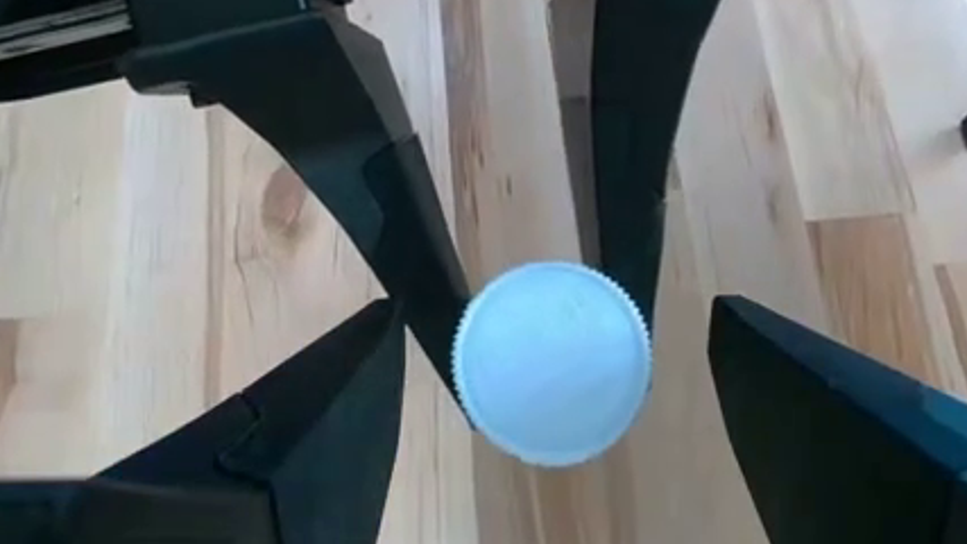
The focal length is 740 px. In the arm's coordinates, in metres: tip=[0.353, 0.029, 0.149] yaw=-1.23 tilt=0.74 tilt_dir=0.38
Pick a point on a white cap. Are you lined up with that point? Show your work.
White cap: pixel (551, 363)
Where the gripper would land, going straight down: (571, 324)
Error right in the image ≈ -0.004 m
Error up in the image ≈ -0.008 m
Image right, in the arm's axes = (cos(yaw), sin(yaw)) = (cos(-1.23), sin(-1.23)) = (0.334, -0.942)
Image up, in the arm's axes = (-sin(yaw), cos(yaw)) = (0.942, 0.334)
Move = error right · image right + error up · image up = -0.004 · (0.334, -0.942) + (-0.008) · (0.942, 0.334) = (-0.009, 0.001) m
Target = tip + move = (0.353, 0.029) + (-0.009, 0.001) = (0.344, 0.030) m
Length of the move = √((-0.009)² + 0.001²) = 0.009 m
Lined up (within 0.02 m)? 0.009 < 0.02, so yes
